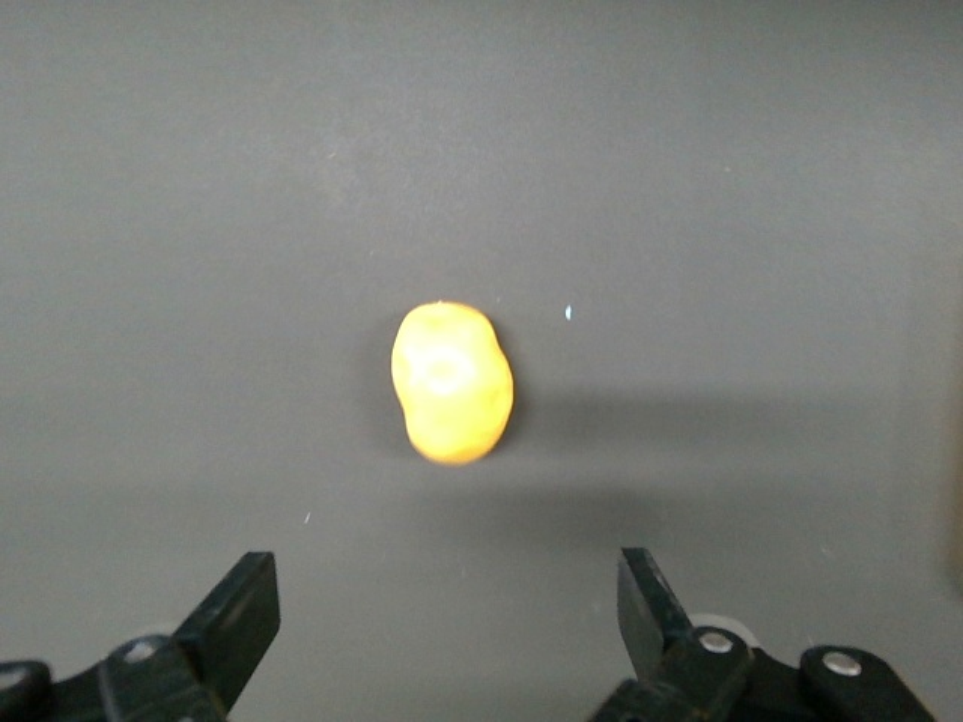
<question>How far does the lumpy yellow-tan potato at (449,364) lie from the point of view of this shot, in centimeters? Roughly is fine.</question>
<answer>Maybe 32 centimeters.</answer>
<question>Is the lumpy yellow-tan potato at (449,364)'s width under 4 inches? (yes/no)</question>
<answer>yes</answer>
